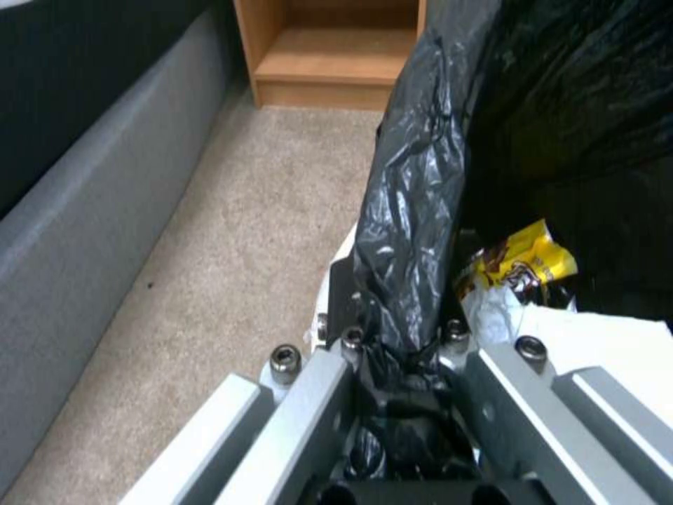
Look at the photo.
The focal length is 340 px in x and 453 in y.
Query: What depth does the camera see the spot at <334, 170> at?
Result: roughly 683 mm
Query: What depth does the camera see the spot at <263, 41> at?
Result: roughly 806 mm
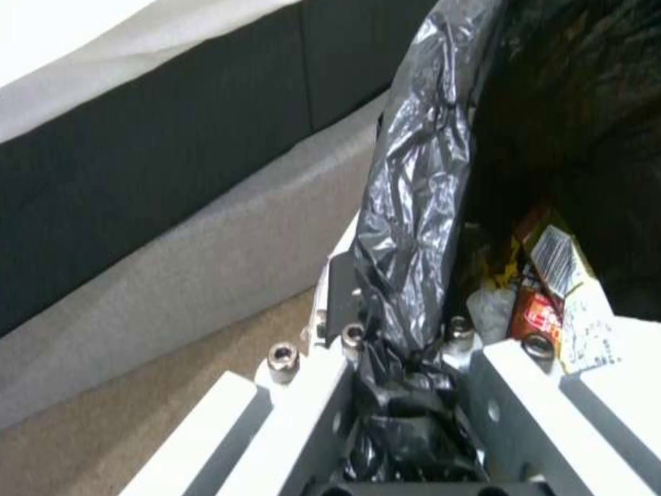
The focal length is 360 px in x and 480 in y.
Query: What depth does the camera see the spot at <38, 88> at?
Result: roughly 214 mm
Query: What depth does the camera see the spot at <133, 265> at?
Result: roughly 372 mm
